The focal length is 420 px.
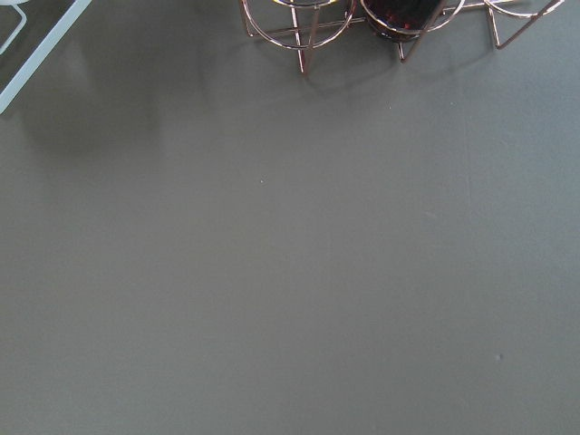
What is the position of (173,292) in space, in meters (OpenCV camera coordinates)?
(-0.103, 0.064, 0.372)

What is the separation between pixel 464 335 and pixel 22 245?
1.309 feet

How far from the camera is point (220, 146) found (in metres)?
0.378

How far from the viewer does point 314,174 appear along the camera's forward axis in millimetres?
377

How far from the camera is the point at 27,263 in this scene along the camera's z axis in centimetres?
37.2

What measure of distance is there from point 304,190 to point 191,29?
7.07 inches

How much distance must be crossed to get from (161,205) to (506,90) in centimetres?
32.8

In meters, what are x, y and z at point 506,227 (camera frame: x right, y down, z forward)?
(0.193, 0.006, 0.376)

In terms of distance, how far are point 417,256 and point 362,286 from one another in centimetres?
5.5

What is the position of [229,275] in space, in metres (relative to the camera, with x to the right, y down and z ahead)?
(-0.054, 0.049, 0.373)

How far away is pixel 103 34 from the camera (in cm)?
38.2

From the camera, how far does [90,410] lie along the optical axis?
36.6 centimetres

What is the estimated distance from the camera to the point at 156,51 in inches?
15.03

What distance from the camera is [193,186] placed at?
0.376m

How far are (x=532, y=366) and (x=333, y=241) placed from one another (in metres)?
0.207

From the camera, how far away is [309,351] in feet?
1.214

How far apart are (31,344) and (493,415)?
410 millimetres

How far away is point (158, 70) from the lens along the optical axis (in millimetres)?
381
